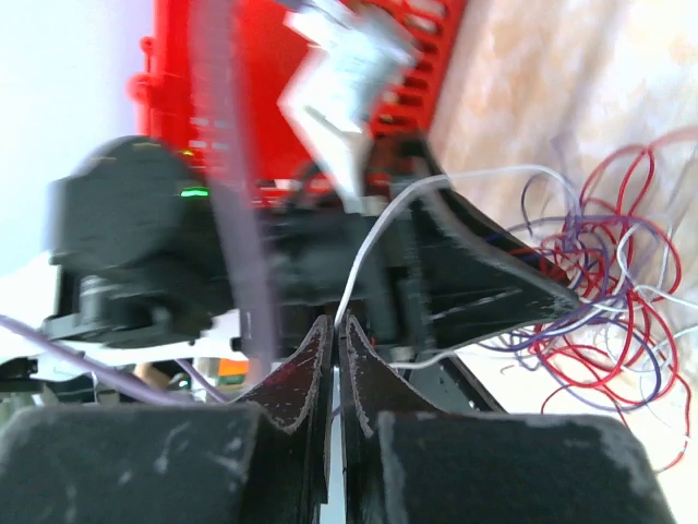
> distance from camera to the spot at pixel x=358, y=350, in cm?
10.8
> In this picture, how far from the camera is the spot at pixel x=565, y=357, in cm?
26.7
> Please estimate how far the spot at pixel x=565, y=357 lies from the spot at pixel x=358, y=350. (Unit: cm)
21.2
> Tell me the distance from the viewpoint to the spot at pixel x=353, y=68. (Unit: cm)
16.5
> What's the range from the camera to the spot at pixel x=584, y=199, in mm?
256
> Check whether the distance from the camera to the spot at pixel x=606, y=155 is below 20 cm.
No.
